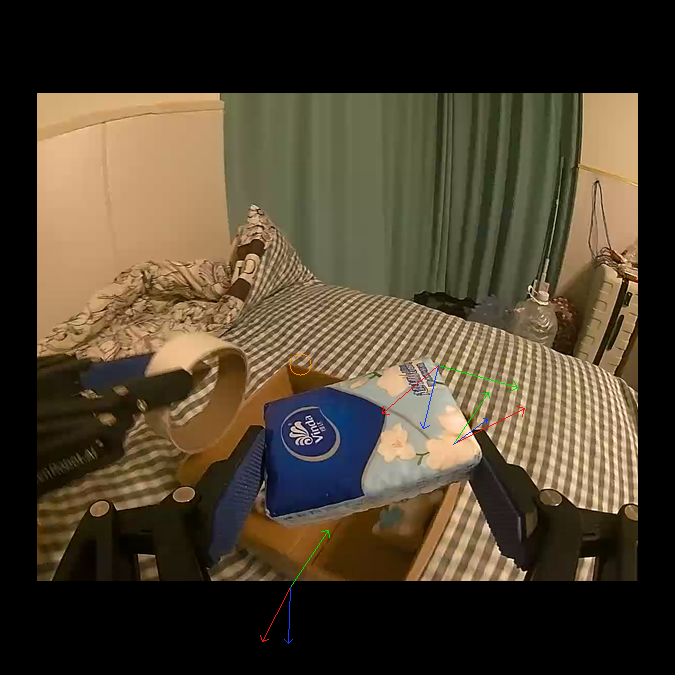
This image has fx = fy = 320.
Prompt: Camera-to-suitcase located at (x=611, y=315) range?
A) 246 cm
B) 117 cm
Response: B) 117 cm

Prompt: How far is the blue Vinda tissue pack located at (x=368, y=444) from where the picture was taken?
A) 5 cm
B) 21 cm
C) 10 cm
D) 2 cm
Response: C) 10 cm

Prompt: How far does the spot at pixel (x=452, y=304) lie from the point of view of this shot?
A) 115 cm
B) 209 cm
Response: B) 209 cm

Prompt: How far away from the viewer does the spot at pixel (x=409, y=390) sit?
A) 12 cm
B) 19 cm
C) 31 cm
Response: A) 12 cm

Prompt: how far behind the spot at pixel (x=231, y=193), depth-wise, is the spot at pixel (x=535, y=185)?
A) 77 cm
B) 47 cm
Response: A) 77 cm

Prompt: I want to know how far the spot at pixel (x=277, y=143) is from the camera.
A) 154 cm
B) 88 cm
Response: B) 88 cm

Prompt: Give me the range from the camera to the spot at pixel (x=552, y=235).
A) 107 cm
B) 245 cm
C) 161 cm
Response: C) 161 cm

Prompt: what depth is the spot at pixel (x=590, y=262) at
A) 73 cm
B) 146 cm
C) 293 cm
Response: B) 146 cm

